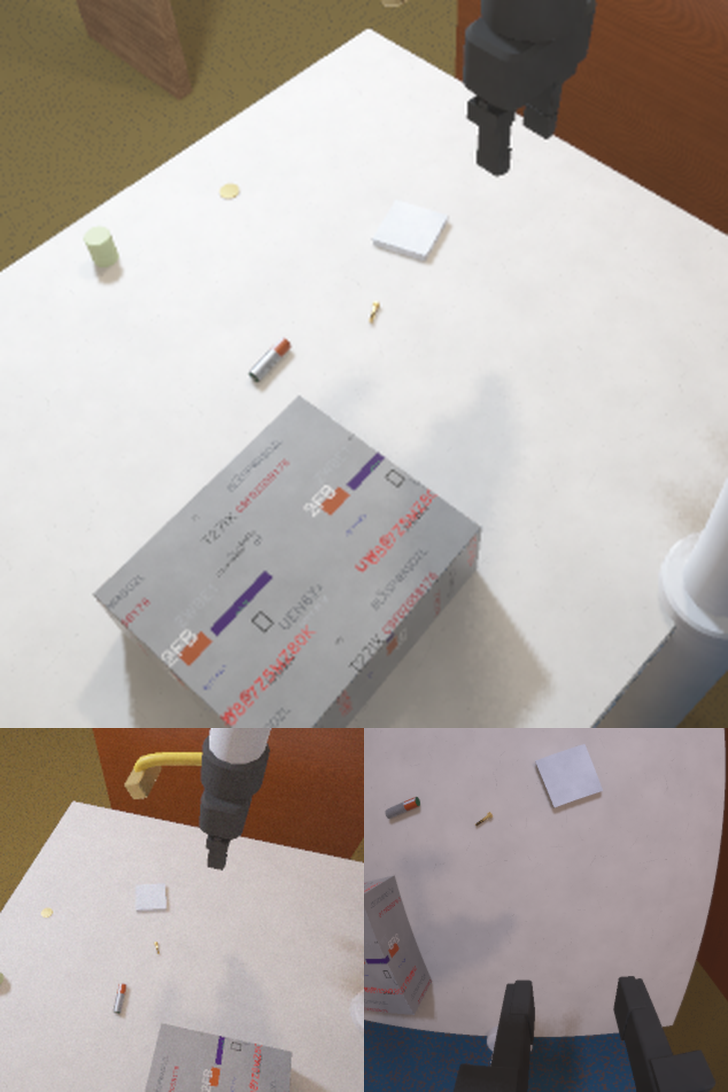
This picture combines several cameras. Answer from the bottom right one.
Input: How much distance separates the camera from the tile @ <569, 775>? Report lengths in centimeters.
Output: It's roughly 26.2 centimeters from the lens.
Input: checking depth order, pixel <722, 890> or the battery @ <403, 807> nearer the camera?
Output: That's the battery @ <403, 807>.
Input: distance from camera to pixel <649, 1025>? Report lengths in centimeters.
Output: It's 9.7 centimeters away.
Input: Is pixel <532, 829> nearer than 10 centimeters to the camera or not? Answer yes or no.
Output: no
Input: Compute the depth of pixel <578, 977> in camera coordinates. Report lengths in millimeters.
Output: Close to 389 millimeters.
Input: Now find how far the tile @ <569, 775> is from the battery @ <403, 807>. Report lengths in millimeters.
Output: roughly 209 millimeters
